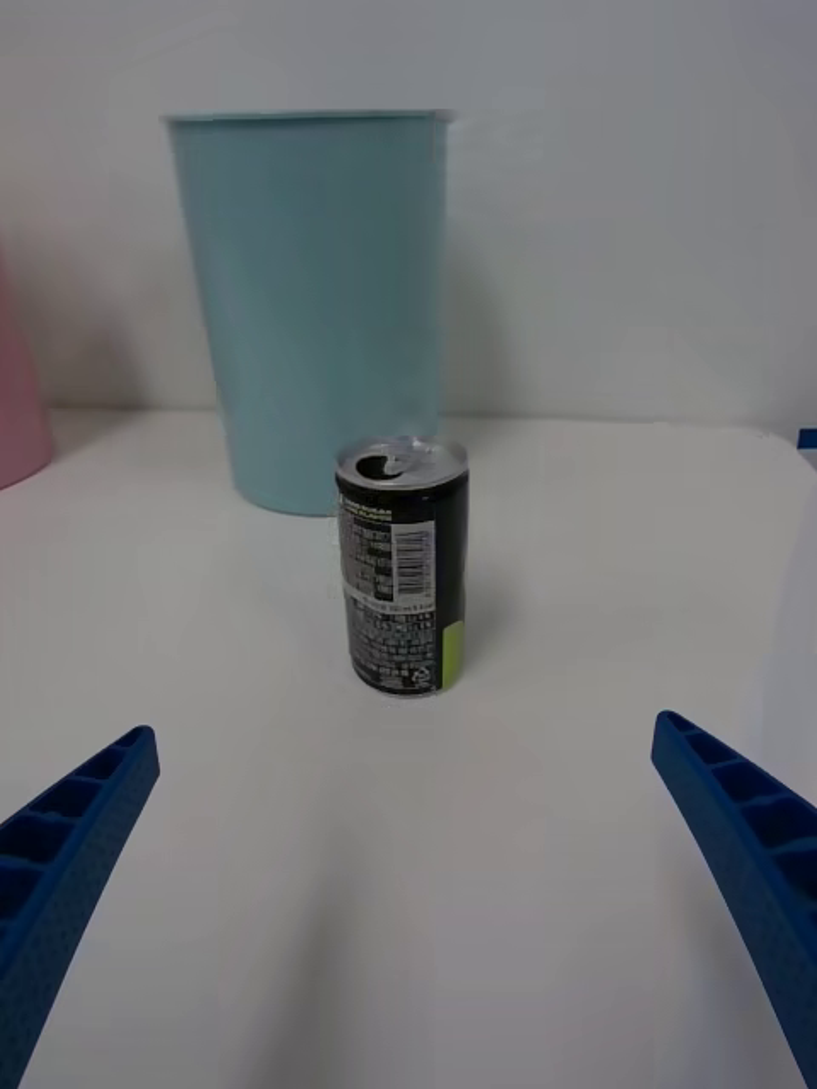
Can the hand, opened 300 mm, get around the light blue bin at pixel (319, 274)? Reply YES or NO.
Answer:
YES
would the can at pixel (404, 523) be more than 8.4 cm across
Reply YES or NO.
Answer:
NO
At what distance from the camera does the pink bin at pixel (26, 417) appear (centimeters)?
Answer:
48.9 cm
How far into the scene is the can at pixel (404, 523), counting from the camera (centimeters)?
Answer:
24.6 cm
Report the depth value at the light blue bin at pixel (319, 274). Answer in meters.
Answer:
0.353 m
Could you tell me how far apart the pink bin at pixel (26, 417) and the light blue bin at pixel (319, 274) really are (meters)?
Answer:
0.274 m
